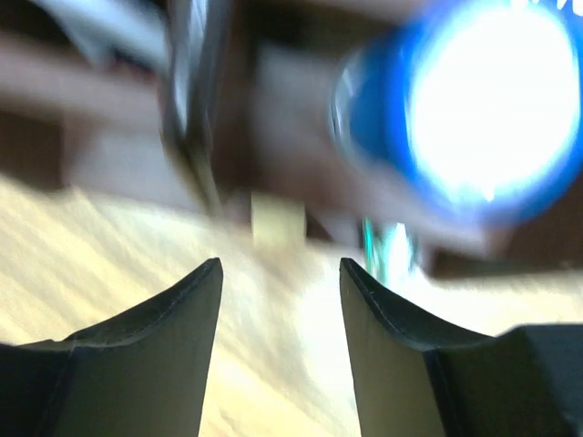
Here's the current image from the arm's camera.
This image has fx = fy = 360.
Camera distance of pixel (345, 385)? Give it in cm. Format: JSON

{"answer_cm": 23.0}

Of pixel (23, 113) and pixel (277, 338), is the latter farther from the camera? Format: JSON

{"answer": true}

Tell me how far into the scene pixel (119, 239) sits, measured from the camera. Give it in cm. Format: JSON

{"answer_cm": 20.4}

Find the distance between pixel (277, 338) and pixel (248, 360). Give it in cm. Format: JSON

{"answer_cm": 2.4}

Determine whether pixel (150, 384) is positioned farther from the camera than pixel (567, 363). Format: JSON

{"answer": true}

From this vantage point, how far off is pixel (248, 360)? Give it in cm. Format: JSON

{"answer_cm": 22.4}

